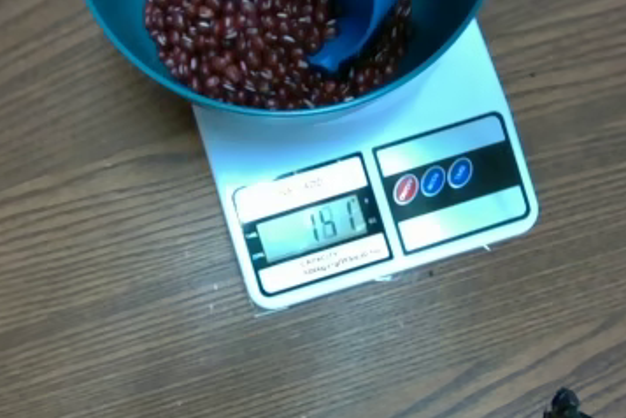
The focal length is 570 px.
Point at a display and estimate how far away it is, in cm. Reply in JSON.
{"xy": [325, 223], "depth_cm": 28.3}
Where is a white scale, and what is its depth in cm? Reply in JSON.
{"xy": [367, 194], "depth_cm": 28.3}
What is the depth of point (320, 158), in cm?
28.4
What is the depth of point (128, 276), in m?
0.298
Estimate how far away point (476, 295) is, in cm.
29.5
